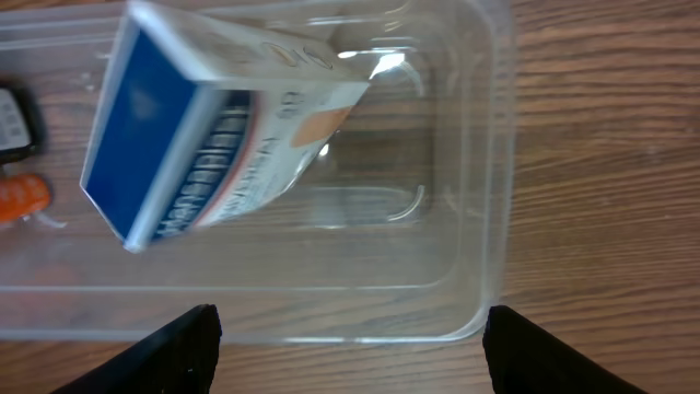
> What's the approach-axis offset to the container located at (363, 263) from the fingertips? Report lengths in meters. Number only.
0.133
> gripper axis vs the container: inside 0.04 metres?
Nope
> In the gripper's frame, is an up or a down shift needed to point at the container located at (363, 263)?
down
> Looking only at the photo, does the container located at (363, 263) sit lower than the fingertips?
Nope
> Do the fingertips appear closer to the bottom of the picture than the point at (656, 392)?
Nope
